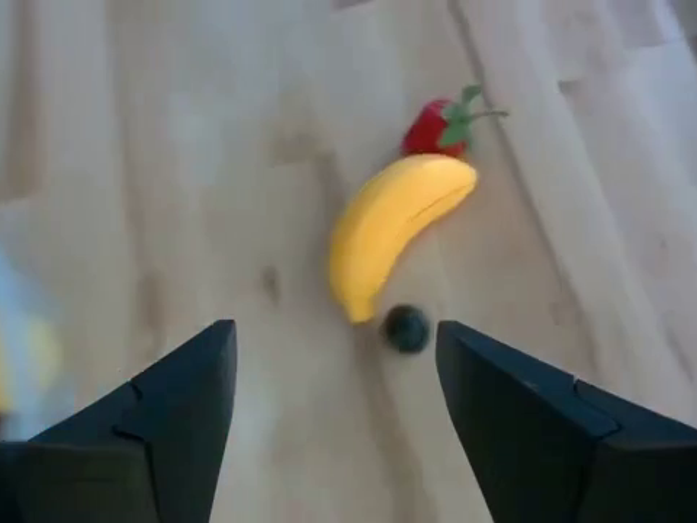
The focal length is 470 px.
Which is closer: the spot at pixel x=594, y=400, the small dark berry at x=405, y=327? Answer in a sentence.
Comparing how far the spot at pixel x=594, y=400 and the small dark berry at x=405, y=327 are from the camera, the nearer is the spot at pixel x=594, y=400.
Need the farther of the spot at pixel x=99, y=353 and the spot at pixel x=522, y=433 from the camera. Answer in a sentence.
Seen from the camera, of the spot at pixel x=99, y=353 and the spot at pixel x=522, y=433 the further one is the spot at pixel x=99, y=353.
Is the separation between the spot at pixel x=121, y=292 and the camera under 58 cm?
Yes.
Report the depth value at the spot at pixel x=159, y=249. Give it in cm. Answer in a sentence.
The depth at the spot at pixel x=159, y=249 is 26 cm.
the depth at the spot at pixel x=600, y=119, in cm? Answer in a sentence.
As far as I can tell, the spot at pixel x=600, y=119 is 27 cm from the camera.
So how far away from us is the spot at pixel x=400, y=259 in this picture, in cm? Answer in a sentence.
Seen from the camera, the spot at pixel x=400, y=259 lies at a depth of 25 cm.
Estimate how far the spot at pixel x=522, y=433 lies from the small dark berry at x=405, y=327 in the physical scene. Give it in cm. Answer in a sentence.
distance from the small dark berry at x=405, y=327 to the spot at pixel x=522, y=433 is roughly 15 cm
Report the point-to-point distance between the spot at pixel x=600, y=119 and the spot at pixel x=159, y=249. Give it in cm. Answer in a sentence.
In the real scene, the spot at pixel x=600, y=119 and the spot at pixel x=159, y=249 are separated by 25 cm, point to point.
